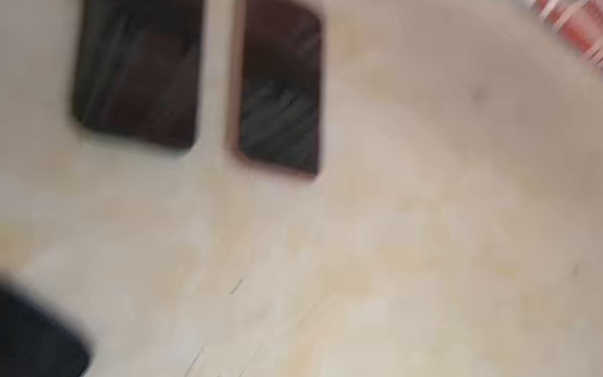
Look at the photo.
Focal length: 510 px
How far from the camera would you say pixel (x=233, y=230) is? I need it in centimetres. 38.4
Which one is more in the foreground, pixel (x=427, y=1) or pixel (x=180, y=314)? pixel (x=180, y=314)
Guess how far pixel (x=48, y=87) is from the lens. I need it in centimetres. 35.9
